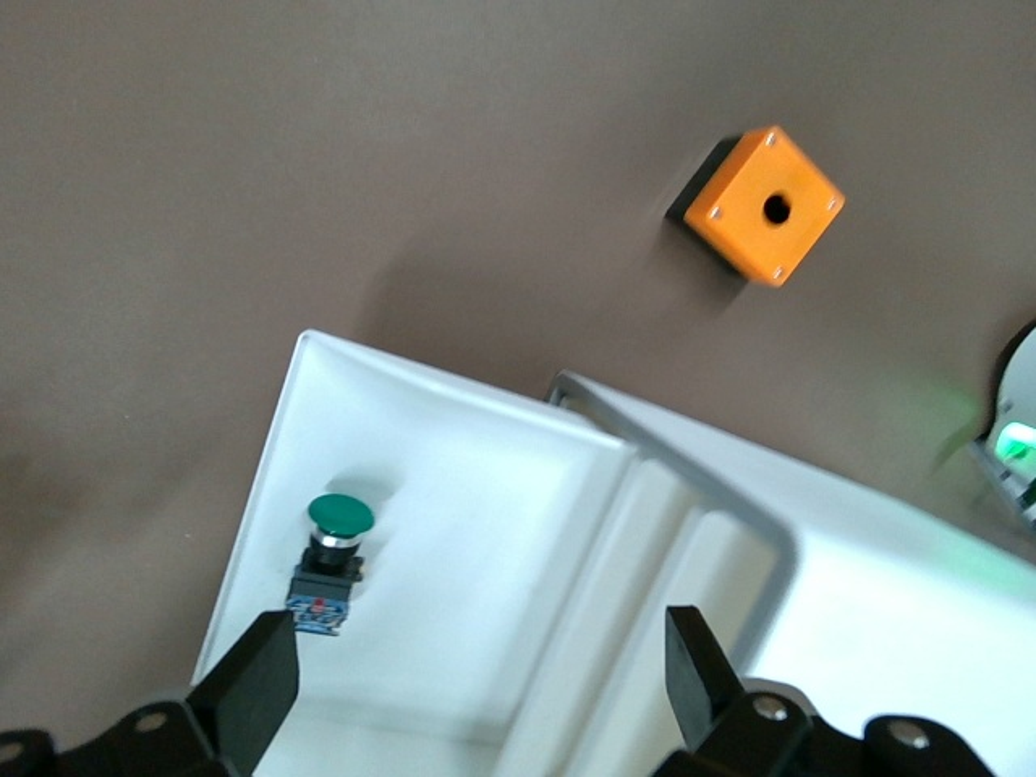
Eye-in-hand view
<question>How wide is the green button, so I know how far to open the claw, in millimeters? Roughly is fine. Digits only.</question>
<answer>36</answer>
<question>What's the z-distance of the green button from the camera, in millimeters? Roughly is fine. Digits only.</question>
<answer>361</answer>
